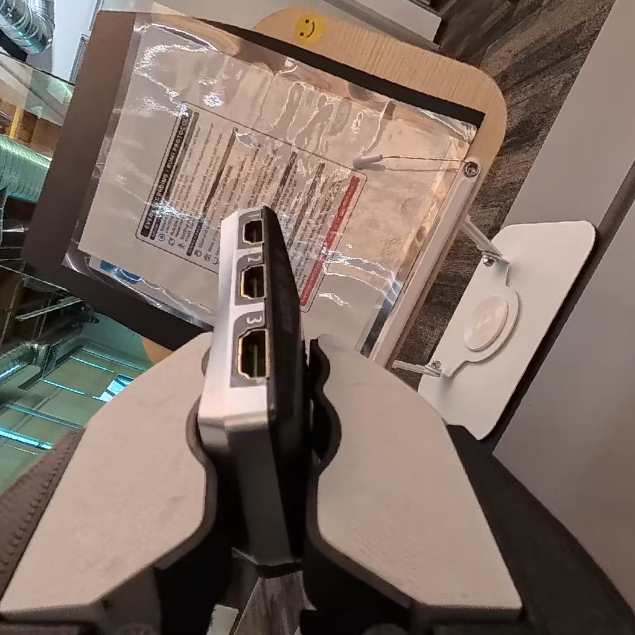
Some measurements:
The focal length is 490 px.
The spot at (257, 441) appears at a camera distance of 8 cm.
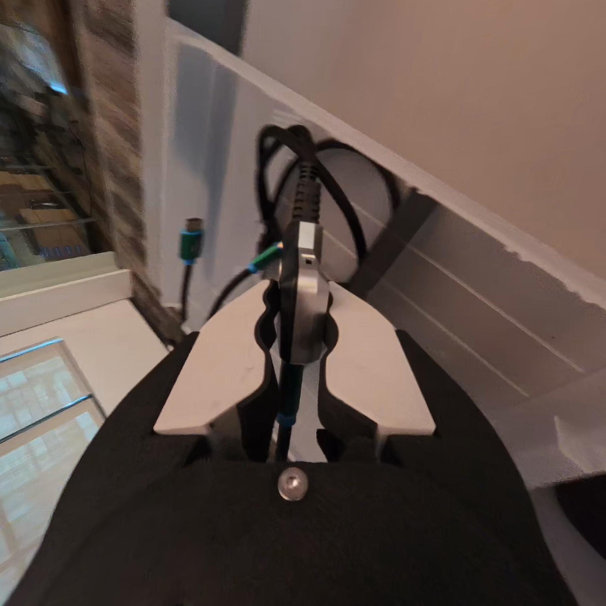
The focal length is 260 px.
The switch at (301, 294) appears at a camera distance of 10 cm.
